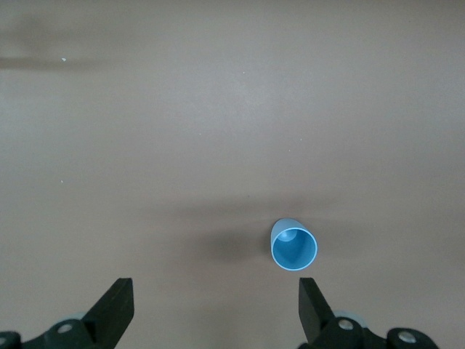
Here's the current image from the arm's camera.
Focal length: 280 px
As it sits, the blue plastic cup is 3.6 in tall.
